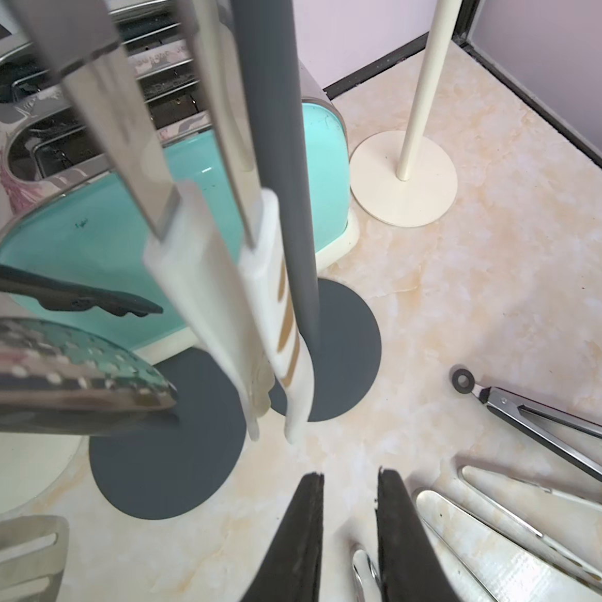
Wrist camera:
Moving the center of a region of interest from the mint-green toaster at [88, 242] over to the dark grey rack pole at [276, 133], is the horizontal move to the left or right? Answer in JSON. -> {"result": "right"}
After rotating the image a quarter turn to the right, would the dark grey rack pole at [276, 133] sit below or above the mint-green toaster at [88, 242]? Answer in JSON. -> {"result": "below"}
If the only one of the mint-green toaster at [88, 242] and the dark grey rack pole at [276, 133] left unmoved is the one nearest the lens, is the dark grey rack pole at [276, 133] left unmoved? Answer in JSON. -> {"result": "yes"}
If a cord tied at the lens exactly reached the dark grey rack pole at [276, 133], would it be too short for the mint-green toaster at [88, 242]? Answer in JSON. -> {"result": "yes"}
